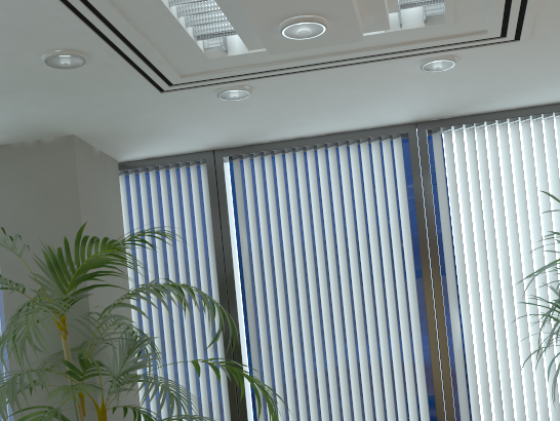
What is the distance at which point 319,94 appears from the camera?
587 cm

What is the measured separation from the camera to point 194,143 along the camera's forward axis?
6.73 metres

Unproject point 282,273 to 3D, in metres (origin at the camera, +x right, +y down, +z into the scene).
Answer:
(0.02, 0.47, 6.78)

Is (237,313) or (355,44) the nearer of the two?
(355,44)

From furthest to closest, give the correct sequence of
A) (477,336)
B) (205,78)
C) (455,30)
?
(477,336) → (205,78) → (455,30)

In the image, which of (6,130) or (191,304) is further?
(191,304)

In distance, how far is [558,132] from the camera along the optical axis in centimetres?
660

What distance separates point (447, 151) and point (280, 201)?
129 centimetres

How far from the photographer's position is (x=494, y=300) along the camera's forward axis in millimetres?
6491

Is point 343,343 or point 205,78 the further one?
point 343,343

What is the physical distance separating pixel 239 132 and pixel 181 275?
3.96ft

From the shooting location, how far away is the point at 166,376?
6.90 meters

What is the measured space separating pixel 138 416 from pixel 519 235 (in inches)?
119

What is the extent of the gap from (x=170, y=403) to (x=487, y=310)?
9.12ft

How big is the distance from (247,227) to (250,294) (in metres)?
0.52

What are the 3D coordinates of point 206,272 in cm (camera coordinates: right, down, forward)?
(-56, 48, 697)

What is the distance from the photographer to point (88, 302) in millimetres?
6053

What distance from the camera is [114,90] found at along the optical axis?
5.47m

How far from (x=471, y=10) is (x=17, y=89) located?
253 centimetres

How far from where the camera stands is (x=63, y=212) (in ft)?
20.3

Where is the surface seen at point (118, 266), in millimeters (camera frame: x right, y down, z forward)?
(-1179, 412, 6696)

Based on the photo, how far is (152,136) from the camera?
6.45m

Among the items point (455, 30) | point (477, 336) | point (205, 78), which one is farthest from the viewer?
point (477, 336)
